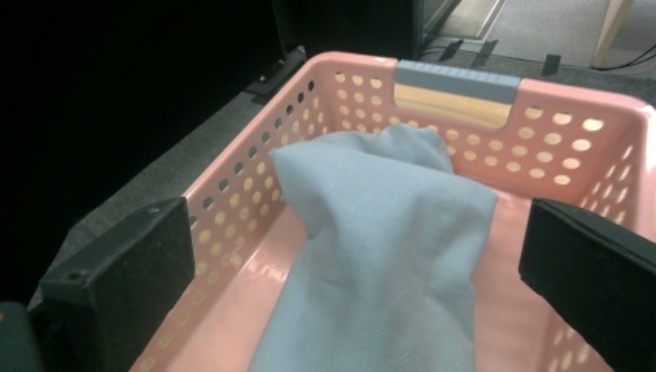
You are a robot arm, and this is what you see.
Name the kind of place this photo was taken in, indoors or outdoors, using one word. Indoors
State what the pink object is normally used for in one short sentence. It is used for holding and carrying items such as laundry.
please estimate depth for the light blue-grey cloth @ 387,256 15.3 centimetres
Please determine how far apart the spot at pixel 316,292 and the light blue-grey cloth @ 387,256 are. 4.2 centimetres
How far is the spot at pixel 291,68 from where the picture was taken? 137.5 centimetres
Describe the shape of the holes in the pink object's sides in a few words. Round to oval
